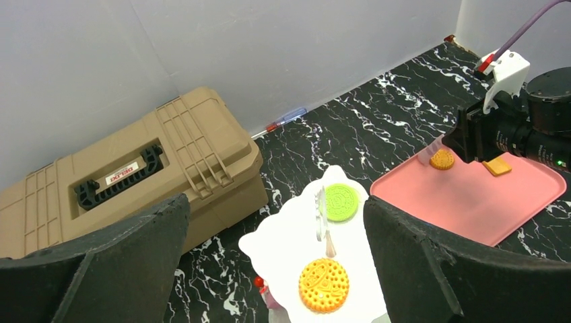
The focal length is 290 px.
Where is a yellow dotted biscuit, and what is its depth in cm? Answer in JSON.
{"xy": [324, 280], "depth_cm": 27.3}
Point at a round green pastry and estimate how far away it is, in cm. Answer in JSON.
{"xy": [341, 196], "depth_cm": 32.2}
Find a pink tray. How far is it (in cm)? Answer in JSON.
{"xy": [479, 204], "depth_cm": 54.8}
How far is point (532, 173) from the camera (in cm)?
56.4
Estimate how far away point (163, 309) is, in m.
0.12
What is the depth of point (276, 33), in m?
0.64
